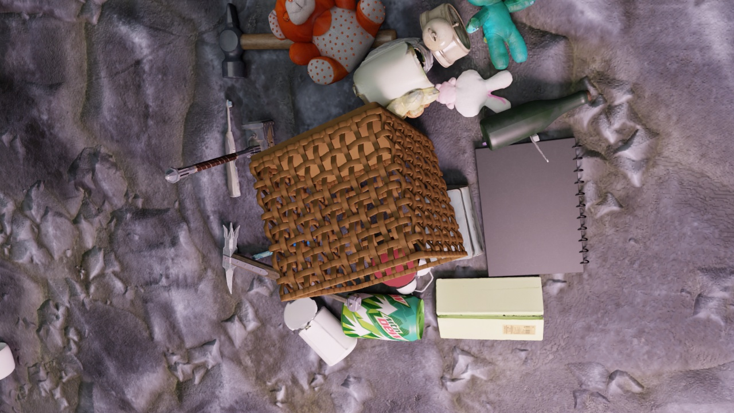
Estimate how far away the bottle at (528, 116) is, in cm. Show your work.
Opposite edges: (482, 136), (590, 97)
Physical size across the view ≈ 18.4 cm
Size in the image = √((590 - 482)² + (136 - 97)²) = 115 px
Focal length ≈ 530 px
Distance = focal length × physical size / size in the image = 530 × 18.4 / 115 = 84.8 cm
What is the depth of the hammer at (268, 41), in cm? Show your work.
Opposite edges: (226, 9), (396, 37)
Physical size across the view ≈ 30.1 cm
Size in the image = √((396 - 226)² + (37 - 9)²) = 172 px
Distance = focal length × physical size / size in the image = 530 × 30.1 / 172 = 92.8 cm
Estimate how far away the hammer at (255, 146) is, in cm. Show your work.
Opposite edges: (165, 171), (272, 132)
Physical size across the view ≈ 18.3 cm
Size in the image = √((272 - 165)² + (171 - 132)²) = 114 px
Distance = focal length × physical size / size in the image = 530 × 18.3 / 114 = 85.1 cm
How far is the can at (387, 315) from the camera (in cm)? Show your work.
Opposite edges: (341, 314), (424, 319)
Physical size across the view ≈ 15.5 cm
Size in the image = √((424 - 341)² + (319 - 314)²) = 83 px
Distance = focal length × physical size / size in the image = 530 × 15.5 / 83 = 99.0 cm
